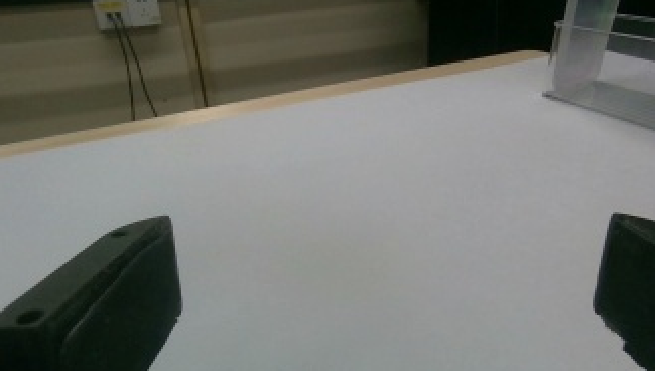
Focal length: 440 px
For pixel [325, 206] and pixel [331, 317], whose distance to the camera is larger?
Pixel [325, 206].
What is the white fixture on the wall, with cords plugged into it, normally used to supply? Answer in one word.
Electricity
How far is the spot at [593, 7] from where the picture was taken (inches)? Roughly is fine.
17 inches.
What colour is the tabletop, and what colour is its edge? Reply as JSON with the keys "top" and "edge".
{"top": "white", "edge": "light tan"}
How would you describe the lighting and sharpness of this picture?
Dim, slightly soft and grainy
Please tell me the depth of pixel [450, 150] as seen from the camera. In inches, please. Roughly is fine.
14 inches.
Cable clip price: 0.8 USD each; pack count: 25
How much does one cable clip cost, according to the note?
One cable clip costs 0.8 USD.
